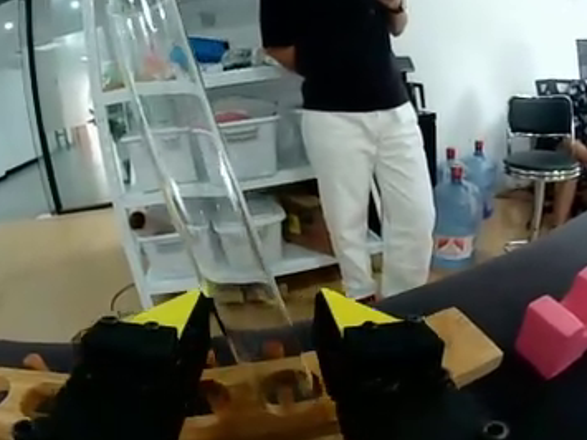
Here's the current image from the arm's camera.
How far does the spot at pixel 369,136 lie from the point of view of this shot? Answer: Around 106.4 cm.
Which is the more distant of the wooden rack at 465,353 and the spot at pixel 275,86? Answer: The spot at pixel 275,86.
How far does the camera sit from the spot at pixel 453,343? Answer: Around 11.4 cm.
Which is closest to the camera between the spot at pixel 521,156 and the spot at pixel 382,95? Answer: The spot at pixel 382,95.
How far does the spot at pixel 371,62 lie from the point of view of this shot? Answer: Around 97.0 cm.
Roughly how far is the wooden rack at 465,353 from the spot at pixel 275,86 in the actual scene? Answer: Around 174.3 cm.
